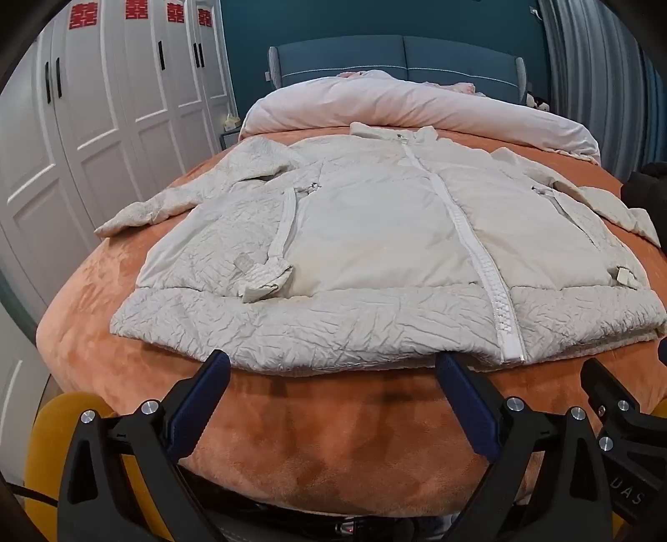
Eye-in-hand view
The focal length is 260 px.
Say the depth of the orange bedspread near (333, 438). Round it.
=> I'd estimate 12 cm.
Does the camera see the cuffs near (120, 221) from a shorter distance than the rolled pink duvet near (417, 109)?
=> yes
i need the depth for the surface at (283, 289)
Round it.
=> That's 15 cm.
